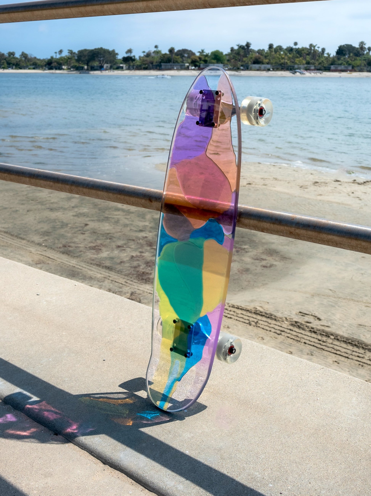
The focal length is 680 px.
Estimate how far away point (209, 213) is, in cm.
137.7
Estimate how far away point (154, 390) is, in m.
1.450
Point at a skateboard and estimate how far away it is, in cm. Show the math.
Location: (198, 241)
Edges: (176, 409), (218, 67)
Apparent size = sqrt((218 - 176)^2 + (409 - 67)^2) = 345 px
Physical size: about 72.0 cm
Distance = focal length * physical size / apparent size = 680 * 72.0 / 345 = 141.9 cm
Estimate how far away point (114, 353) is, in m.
1.654
